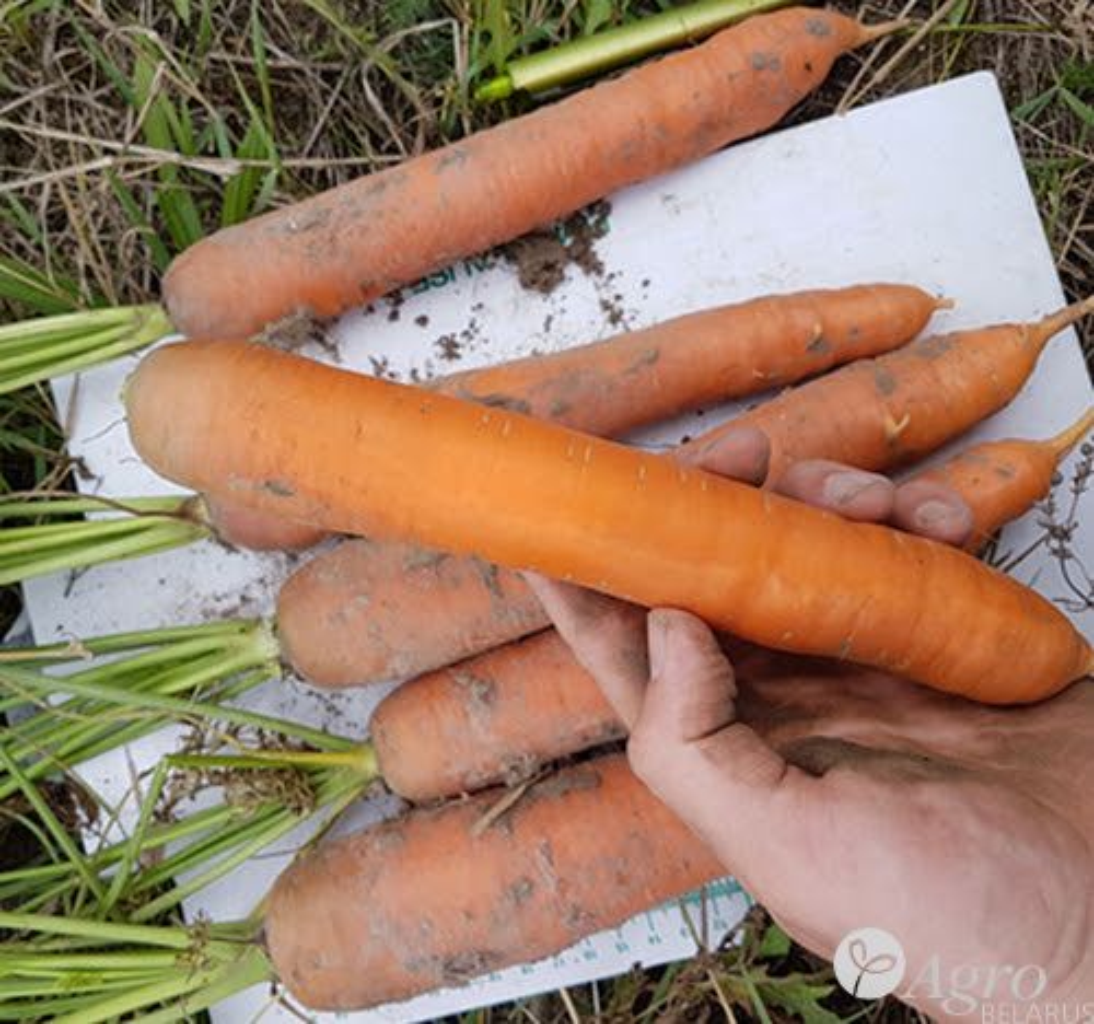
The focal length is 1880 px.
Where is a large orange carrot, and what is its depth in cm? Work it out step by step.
Location: (790, 427)
Edge pixels: (292, 650), (1079, 309)
Apparent size = sqrt((1079 - 292)^2 + (650 - 309)^2) = 858 px
True size ≈ 21.5 cm
Depth = focal length * true size / apparent size = 1880 * 21.5 / 858 = 47.1 cm
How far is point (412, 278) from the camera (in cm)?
50.4
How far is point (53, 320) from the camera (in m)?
0.501
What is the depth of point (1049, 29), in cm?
51.2
